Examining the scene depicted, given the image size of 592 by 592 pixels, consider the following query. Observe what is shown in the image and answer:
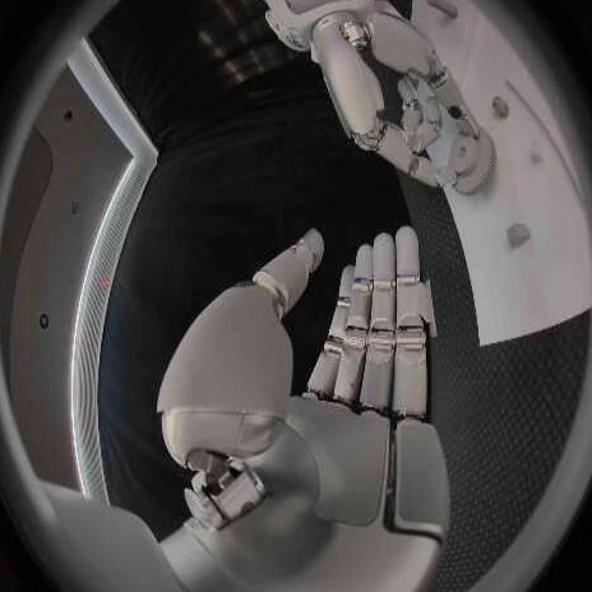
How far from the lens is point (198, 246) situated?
0.74m

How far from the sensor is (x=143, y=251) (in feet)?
2.85

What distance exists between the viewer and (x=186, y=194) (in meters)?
0.90

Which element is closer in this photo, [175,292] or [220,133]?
[175,292]

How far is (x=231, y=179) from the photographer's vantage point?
0.81m

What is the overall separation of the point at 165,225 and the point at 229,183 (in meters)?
0.48

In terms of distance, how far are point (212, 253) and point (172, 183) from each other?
2.719ft

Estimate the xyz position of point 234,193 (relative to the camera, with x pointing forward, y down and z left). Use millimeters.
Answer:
(769, -403, 303)

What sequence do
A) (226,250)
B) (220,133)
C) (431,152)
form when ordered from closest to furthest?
(431,152) → (226,250) → (220,133)

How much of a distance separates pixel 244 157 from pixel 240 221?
1.256ft

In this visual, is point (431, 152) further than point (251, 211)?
No

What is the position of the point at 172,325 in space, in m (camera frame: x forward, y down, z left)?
(0.652, 0.104, 0.543)

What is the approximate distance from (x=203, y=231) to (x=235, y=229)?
0.20 m

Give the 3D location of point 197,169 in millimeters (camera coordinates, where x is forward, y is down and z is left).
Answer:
(950, -689, 669)

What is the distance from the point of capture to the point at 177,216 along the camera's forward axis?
0.86 meters

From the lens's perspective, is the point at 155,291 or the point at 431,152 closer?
the point at 431,152

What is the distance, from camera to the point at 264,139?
0.81m

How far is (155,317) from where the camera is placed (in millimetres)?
691

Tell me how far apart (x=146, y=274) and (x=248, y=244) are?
27.97 inches

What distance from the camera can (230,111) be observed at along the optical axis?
38.07 inches

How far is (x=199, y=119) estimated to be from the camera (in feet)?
3.29

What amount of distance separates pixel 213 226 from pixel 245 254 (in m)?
0.26

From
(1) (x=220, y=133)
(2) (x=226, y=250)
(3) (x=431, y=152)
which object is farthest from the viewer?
(1) (x=220, y=133)
